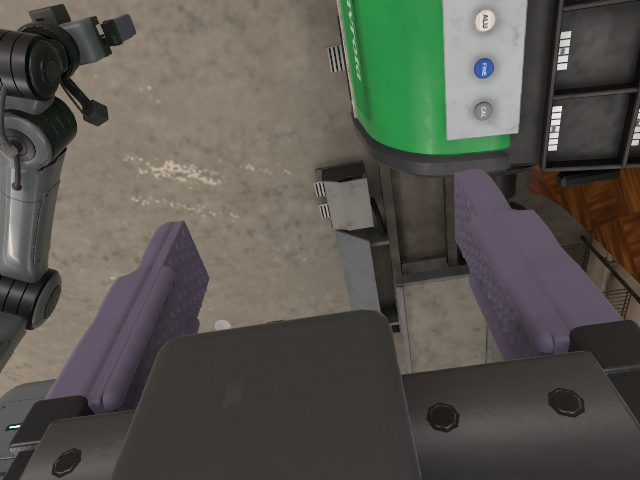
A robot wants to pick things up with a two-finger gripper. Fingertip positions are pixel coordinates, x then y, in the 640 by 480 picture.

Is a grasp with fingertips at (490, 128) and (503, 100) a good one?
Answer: No

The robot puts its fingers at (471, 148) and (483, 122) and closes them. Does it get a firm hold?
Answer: No

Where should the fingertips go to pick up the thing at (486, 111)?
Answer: [[467, 117], [499, 103]]

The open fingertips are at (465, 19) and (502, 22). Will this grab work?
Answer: Yes

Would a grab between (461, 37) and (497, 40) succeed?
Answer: No

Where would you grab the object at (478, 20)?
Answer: [[468, 33], [501, 7]]

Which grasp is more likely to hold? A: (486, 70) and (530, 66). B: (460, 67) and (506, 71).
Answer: B

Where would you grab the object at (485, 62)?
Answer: [[468, 77], [500, 59]]

